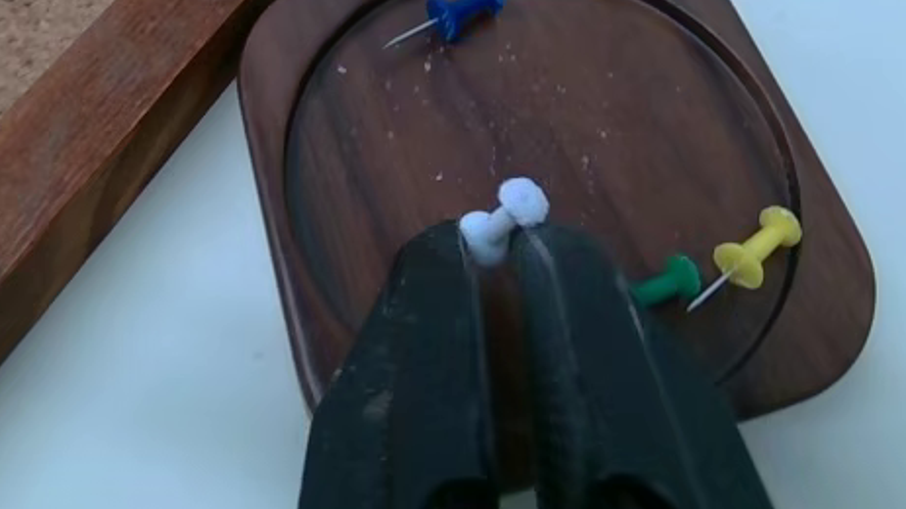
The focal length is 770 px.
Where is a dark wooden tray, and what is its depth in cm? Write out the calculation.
Pixel: (617, 85)
Opposite edges: (270, 239), (813, 148)
Apparent size = √((813 - 270)² + (239 - 148)²) = 551 px
True size ≈ 9.1 cm
Distance from the camera = focal length × true size / apparent size = 770 × 9.1 / 551 = 12.7 cm
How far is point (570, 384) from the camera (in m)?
0.066
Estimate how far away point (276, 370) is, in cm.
11.3
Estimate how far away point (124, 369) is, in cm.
11.0
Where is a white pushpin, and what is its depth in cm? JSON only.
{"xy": [523, 202], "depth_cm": 10.3}
